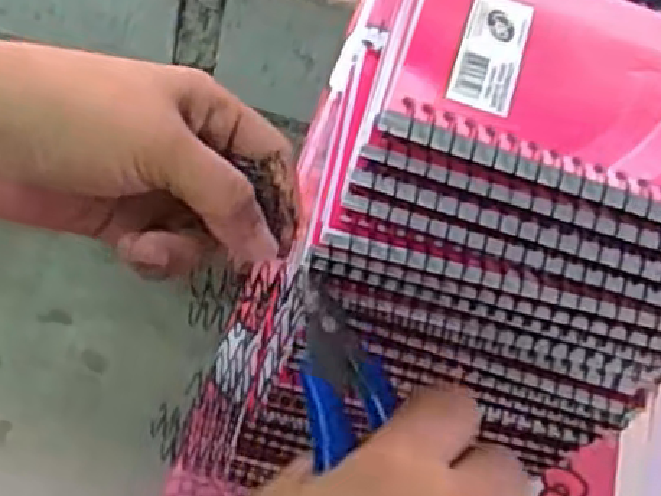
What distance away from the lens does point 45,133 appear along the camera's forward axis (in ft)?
0.980

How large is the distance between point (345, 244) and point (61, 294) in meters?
1.092

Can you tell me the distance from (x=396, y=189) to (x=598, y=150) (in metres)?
0.059

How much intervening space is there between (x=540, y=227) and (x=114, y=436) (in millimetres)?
1015

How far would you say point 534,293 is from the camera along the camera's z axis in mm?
315

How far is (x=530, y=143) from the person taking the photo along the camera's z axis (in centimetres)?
27.8

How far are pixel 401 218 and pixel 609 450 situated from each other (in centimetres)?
30.4

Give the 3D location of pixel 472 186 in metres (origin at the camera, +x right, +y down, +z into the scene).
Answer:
(0.042, -0.018, 0.285)

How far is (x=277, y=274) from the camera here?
1.115 feet

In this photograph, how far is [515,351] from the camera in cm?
34.6

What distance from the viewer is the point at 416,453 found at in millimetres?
259

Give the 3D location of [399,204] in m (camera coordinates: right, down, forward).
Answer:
(0.021, -0.014, 0.297)

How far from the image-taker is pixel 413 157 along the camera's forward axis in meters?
0.283

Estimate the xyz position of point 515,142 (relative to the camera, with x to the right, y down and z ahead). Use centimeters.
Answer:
(5.3, -3.1, 27.7)

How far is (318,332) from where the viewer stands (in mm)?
311

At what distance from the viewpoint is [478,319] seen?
1.100 feet
